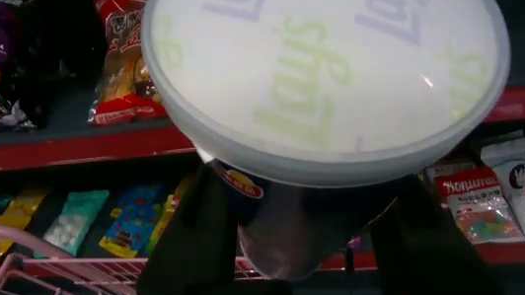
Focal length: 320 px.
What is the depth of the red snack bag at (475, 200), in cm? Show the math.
True span ≈ 16.0 cm
Edge pixels: (462, 171), (493, 241)
Span in the image = √((493 − 462)² + (241 − 171)²) = 77 px
Depth = focal length × true span ÷ span in the image = 320 × 16.0 ÷ 77 = 66.5 cm
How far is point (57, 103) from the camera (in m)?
0.619
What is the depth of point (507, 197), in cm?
70.9
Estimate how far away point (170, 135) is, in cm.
48.1
